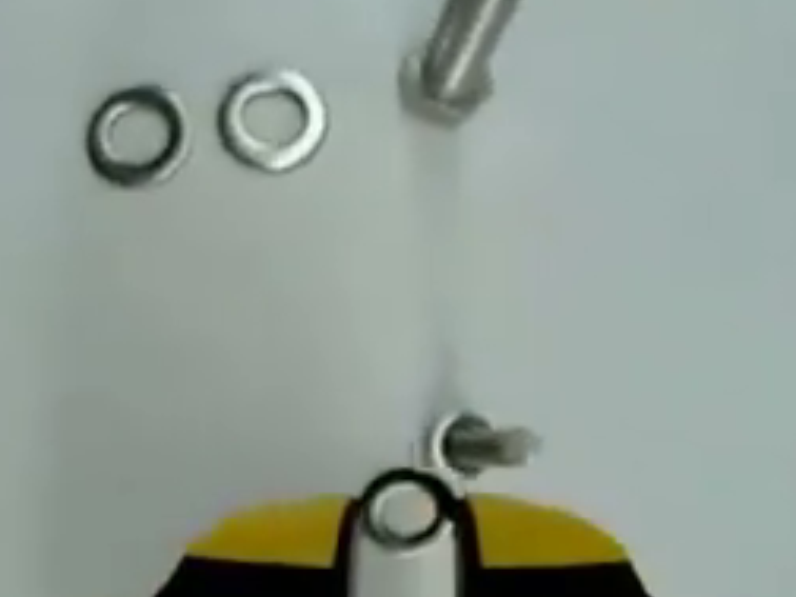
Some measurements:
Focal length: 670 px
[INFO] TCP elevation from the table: 64 mm
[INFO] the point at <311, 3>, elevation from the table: 0 mm
